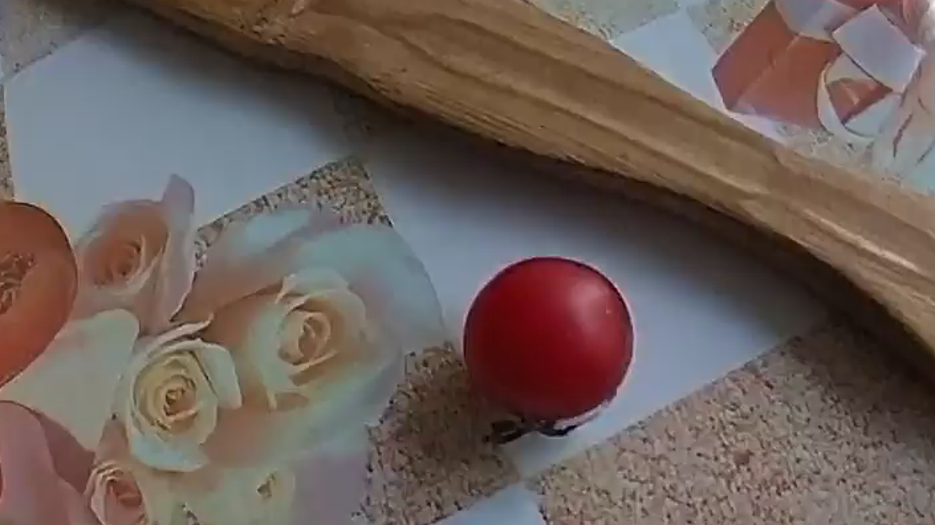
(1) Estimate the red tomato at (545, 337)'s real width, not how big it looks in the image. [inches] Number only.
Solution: 0.9
